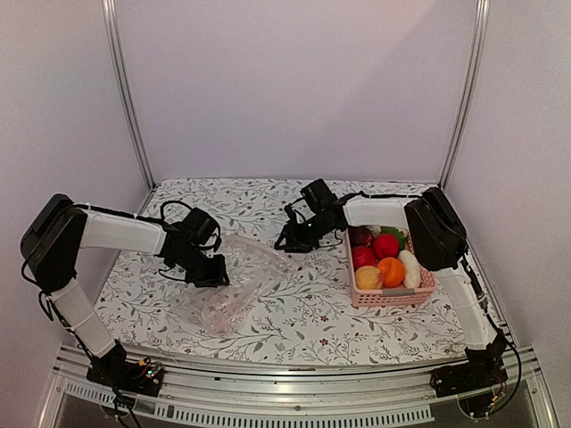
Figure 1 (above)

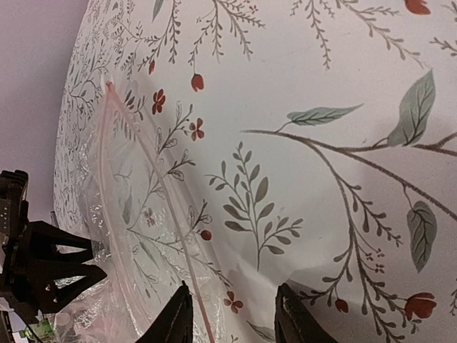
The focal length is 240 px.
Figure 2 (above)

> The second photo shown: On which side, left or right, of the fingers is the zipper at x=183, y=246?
left
